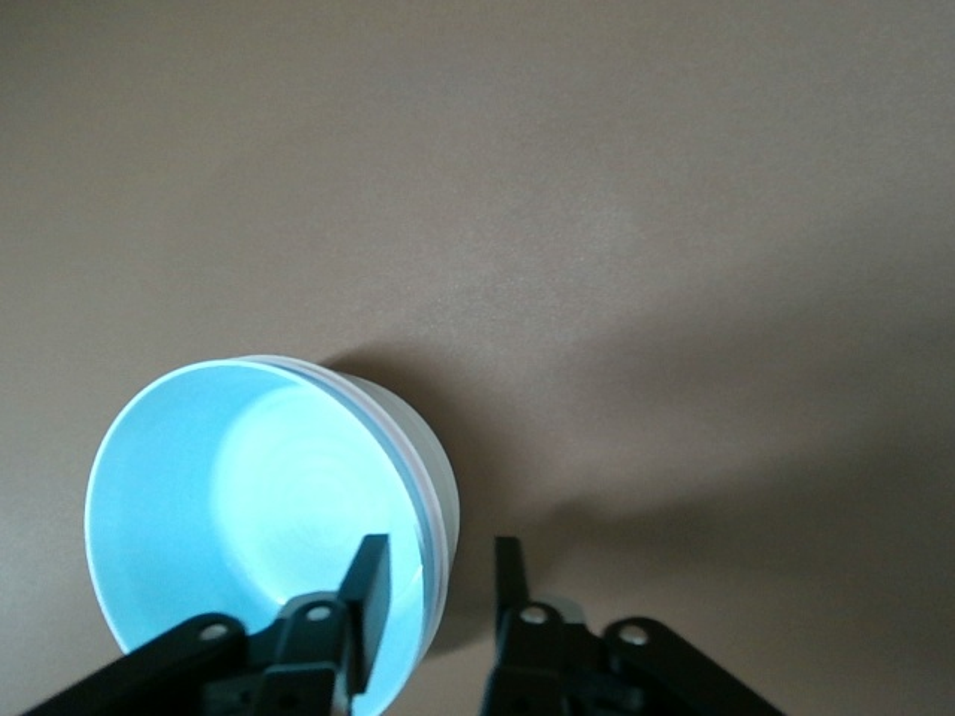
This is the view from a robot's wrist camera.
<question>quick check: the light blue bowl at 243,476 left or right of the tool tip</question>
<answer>Left</answer>
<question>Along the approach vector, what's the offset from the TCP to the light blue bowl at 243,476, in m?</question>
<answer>0.059 metres</answer>
